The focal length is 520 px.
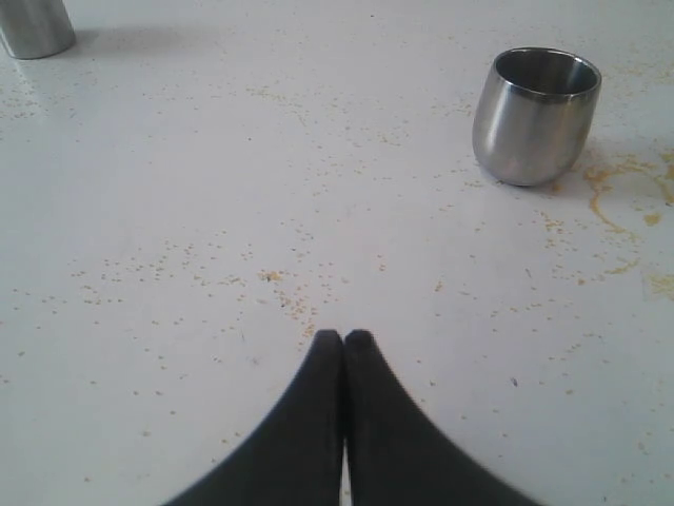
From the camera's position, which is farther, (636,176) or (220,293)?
(636,176)

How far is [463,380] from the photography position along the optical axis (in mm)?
250

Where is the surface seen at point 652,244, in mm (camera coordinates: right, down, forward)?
(196, 9, 323)

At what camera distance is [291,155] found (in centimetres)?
40.0

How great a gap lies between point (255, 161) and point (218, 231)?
0.267ft

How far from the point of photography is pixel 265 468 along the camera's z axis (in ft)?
0.218

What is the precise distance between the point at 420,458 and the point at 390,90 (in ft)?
1.459

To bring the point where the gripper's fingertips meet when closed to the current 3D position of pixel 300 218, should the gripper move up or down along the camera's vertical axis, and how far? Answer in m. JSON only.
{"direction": "up", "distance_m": 0.039}

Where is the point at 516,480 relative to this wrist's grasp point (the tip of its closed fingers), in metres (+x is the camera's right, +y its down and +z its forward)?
(0.073, 0.071, 0.095)

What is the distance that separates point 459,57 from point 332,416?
0.515 metres

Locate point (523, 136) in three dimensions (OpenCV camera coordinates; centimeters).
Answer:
(12.2, -6.0, 33.6)

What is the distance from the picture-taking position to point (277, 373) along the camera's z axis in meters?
0.253

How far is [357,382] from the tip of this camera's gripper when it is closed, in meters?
0.029

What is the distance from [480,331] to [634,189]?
0.182 meters

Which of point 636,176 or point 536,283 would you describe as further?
point 636,176

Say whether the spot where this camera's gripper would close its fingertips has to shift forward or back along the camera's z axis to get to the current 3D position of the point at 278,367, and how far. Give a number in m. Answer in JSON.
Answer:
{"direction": "forward", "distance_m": 0.136}

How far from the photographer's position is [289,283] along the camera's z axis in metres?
0.298

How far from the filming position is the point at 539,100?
31.9 centimetres

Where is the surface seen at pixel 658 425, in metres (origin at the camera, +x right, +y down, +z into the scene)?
(0.144, 0.087, 0.233)

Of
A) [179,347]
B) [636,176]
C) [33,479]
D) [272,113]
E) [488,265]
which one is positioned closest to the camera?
[33,479]

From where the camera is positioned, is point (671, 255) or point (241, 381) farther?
point (671, 255)

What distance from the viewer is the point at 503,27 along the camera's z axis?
1.954ft

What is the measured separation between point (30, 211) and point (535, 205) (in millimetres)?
339

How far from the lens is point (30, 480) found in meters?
0.215

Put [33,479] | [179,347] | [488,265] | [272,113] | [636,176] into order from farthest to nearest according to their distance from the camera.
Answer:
[272,113]
[636,176]
[488,265]
[179,347]
[33,479]

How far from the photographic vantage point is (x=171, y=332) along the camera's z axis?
272 mm

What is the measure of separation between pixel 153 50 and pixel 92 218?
0.910 ft
